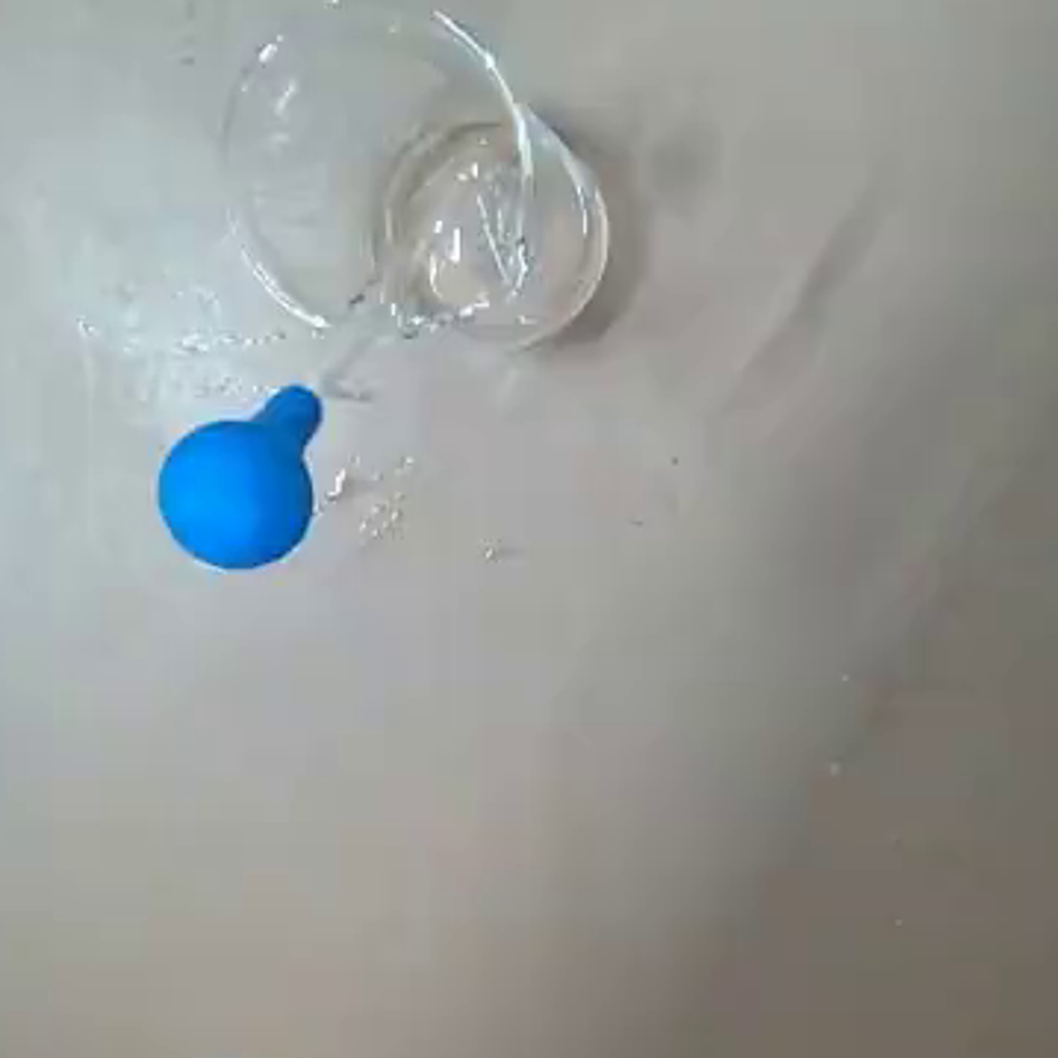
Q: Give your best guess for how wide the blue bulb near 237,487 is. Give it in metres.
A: 0.032 metres
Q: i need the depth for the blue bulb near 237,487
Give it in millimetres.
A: 254 millimetres
